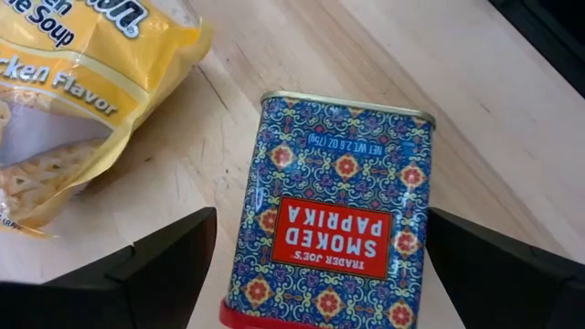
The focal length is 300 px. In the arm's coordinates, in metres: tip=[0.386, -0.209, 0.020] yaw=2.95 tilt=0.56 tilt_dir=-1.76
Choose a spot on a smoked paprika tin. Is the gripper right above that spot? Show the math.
Smoked paprika tin: at (338, 210)
Where the gripper would land: (322, 218)
Error right in the image: about 0.005 m
Error up in the image: about 0.003 m
Image right, in the arm's axes = (cos(yaw), sin(yaw)) = (cos(2.95), sin(2.95)) = (-0.982, 0.190)
Image up, in the arm's axes = (-sin(yaw), cos(yaw)) = (-0.190, -0.982)
Move = error right * image right + error up * image up = 0.005 * (-0.982, 0.190) + 0.003 * (-0.190, -0.982) = (-0.005, -0.002) m
Goal = tip + move = (0.386, -0.209) + (-0.005, -0.002) = (0.381, -0.211) m
Distance to move = sqrt((-0.005)^2 + (-0.002)^2) = 0.005 m
Lined up (within 0.02 m)? 0.005 < 0.02, so yes
